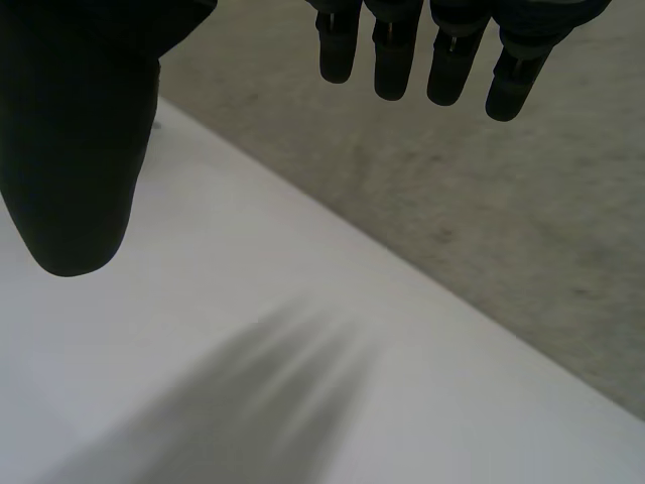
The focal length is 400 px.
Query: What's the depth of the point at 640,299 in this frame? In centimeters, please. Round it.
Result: 54 cm
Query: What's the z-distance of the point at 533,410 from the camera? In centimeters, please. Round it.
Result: 42 cm
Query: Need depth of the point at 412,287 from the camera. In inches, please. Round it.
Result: 22 in
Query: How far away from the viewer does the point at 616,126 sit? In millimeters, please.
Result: 524 mm
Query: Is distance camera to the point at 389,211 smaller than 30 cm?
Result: No
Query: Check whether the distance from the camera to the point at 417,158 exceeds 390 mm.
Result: Yes
